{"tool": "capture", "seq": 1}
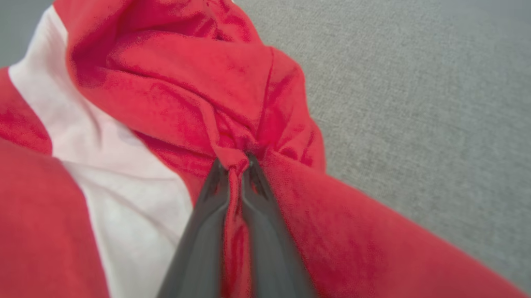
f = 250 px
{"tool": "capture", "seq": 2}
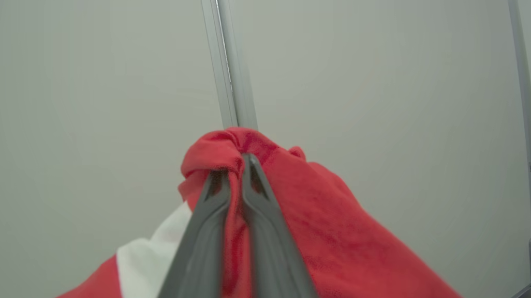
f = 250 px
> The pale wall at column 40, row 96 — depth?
The pale wall at column 40, row 96 sits about 34.9 centimeters away.
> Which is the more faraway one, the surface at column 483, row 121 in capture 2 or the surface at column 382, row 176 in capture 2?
The surface at column 483, row 121 in capture 2, I'd say.
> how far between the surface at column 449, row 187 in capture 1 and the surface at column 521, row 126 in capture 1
Around 5.2 centimeters.
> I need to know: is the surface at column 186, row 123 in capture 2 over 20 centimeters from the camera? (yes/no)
yes
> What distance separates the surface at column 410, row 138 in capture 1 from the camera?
Its depth is about 11.2 centimeters.
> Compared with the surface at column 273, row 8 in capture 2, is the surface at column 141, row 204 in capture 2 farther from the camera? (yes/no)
no
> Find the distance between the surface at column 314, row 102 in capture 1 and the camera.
Looks like 12.5 centimeters.
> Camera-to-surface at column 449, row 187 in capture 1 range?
Maybe 10.0 centimeters.
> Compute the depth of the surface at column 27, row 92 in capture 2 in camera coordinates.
Looks like 34.2 centimeters.
